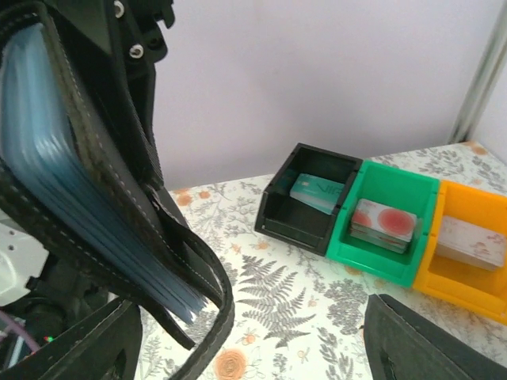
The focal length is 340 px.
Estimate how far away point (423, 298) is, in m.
0.47
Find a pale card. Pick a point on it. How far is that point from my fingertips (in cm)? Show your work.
Where the fingertips would meet: pixel (256, 314), depth ≈ 9.5 cm
Pale card: pixel (471, 241), depth ≈ 48.8 cm
Ahead = object depth - fingertip depth = 48.8 - 9.5 = 39.3 cm
Right of the fingertips ≈ 32.0 cm
Down from the fingertips ≈ 3.7 cm
Straight-line distance = sqrt(ahead^2 + right^2 + down^2) = sqrt(39.3^2 + 32.0^2 + 3.7^2) = 50.8 cm
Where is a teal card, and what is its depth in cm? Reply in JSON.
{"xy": [316, 191], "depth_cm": 61.9}
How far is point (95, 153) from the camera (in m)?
0.06
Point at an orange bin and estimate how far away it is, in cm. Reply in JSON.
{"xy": [490, 280], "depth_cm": 48.1}
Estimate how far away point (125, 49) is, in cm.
13.8
